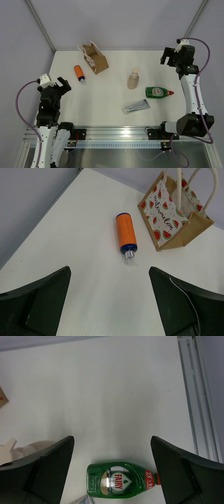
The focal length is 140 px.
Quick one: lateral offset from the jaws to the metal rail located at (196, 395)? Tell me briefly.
254 mm to the right, approximately.
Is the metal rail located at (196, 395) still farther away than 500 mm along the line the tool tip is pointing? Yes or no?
No.
